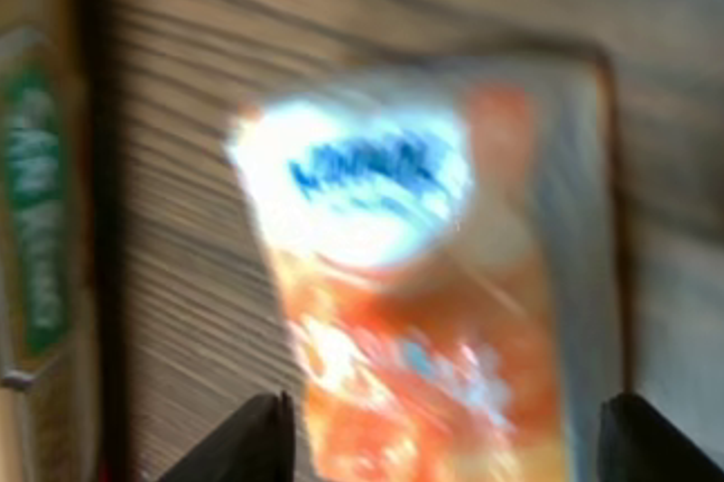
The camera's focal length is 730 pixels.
Fingertips: closer than 1 centimeter to the orange package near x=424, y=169? Return JSON.
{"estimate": false}
